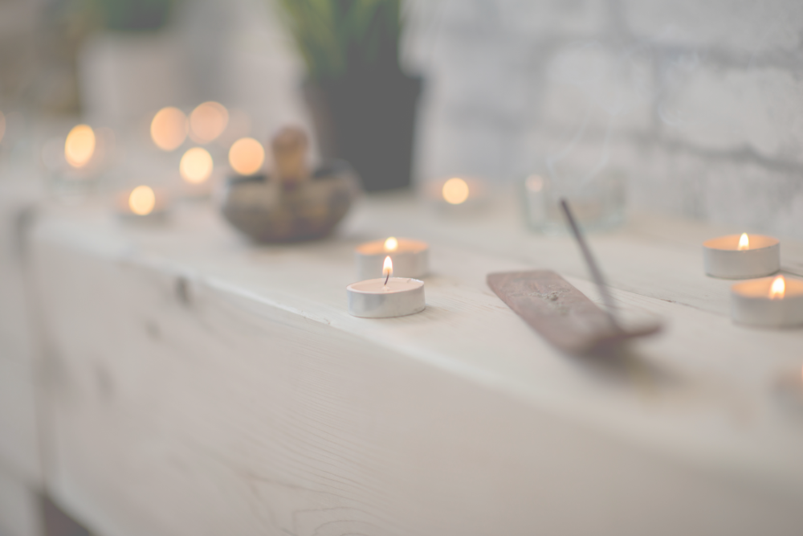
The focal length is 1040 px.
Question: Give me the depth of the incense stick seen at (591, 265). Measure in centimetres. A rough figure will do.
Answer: 50 centimetres

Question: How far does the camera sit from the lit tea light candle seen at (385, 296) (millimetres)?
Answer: 533 millimetres

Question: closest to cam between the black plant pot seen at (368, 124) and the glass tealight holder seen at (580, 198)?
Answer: The glass tealight holder

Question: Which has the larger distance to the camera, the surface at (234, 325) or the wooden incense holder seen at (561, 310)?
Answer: The surface at (234, 325)

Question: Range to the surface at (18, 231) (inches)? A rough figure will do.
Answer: 33 inches

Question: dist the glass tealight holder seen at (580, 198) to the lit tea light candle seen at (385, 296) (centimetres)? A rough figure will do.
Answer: 24 centimetres

